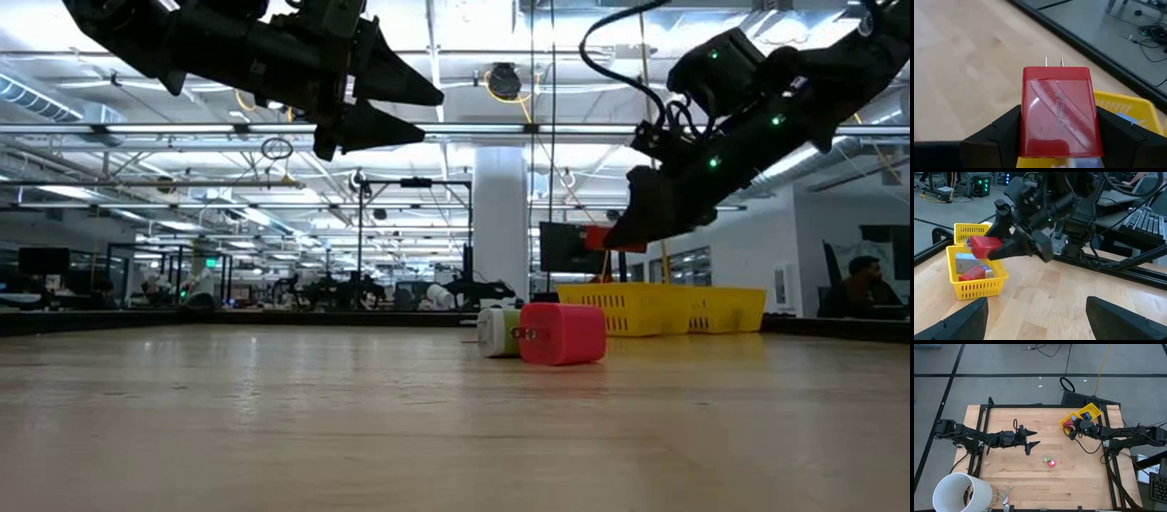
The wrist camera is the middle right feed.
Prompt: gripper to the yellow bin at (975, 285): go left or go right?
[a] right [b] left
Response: b

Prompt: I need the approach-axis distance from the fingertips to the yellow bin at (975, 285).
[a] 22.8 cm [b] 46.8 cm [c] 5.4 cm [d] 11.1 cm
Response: a

